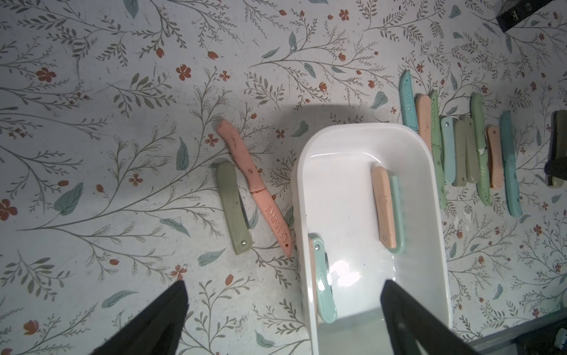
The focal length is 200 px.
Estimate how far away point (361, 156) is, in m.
0.275
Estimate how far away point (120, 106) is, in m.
0.213
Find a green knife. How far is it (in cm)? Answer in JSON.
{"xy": [483, 185], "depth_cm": 32.5}
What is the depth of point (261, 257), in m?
0.238
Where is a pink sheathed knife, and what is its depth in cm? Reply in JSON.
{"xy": [227, 131], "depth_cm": 22.8}
